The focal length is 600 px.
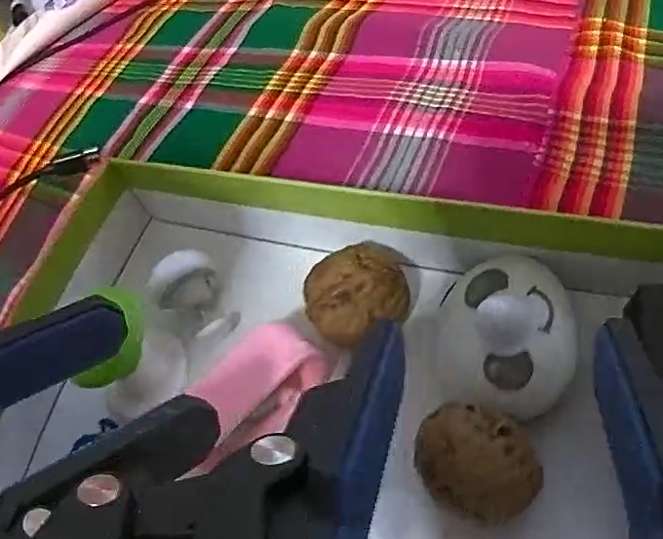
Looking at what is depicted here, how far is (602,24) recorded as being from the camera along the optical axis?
220mm

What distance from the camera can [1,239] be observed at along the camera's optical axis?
10.60 inches

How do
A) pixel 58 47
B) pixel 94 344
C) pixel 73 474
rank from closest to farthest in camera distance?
pixel 73 474 → pixel 94 344 → pixel 58 47

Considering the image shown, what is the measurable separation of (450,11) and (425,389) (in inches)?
7.00

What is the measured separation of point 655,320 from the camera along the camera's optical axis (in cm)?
12.5

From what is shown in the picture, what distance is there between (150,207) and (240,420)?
0.346 ft

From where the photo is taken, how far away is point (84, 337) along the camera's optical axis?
0.488 feet

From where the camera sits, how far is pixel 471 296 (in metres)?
0.154

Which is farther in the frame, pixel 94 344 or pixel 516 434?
pixel 94 344

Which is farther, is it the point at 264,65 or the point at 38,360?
the point at 264,65

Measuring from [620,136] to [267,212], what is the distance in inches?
4.84

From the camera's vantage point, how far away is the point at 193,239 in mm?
221

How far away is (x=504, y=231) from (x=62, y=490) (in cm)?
12.2

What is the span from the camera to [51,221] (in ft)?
0.858

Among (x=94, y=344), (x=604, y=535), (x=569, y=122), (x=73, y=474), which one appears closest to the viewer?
(x=73, y=474)

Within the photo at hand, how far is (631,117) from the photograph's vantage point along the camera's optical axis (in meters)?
0.188

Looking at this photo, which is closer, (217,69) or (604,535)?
(604,535)

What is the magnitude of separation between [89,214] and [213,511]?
6.17 inches

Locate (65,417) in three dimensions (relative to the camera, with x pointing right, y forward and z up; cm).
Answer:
(-9.8, 19.7, -5.4)

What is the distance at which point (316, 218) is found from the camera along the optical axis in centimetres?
18.3

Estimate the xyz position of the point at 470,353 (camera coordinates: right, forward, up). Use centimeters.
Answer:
(3.4, 14.8, -2.2)

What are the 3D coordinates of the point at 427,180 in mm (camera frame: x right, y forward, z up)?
(33, 203, 30)

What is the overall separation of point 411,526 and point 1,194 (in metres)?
0.261
